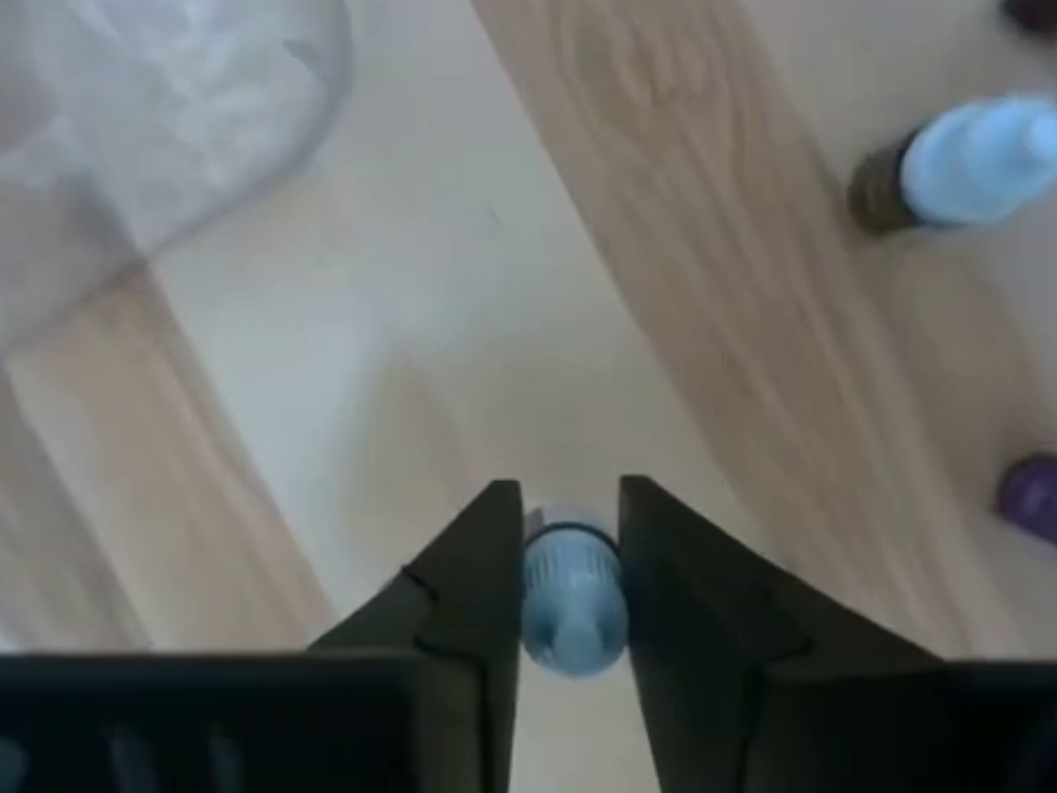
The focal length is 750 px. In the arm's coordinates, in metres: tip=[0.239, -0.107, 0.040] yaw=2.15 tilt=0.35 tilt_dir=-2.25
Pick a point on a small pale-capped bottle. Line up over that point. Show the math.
Small pale-capped bottle: pixel (573, 610)
Spot straight below the gripper: (578, 516)
Error right in the image ≈ 0.001 m
Error up in the image ≈ -0.006 m
Image right, in the arm's axes = (cos(yaw), sin(yaw)) = (cos(2.15), sin(2.15)) = (-0.547, 0.837)
Image up, in the arm's axes = (-sin(yaw), cos(yaw)) = (-0.837, -0.547)
Move = error right × image right + error up × image up = 0.001 × (-0.547, 0.837) + (-0.006) × (-0.837, -0.547) = (0.004, 0.004) m
Goal = tip + move = (0.239, -0.107) + (0.004, 0.004) = (0.243, -0.103) m
Distance to move = √(0.004² + 0.004²) = 0.006 m
Lined up before the move (within 0.02 m)? 0.006 < 0.02, so yes
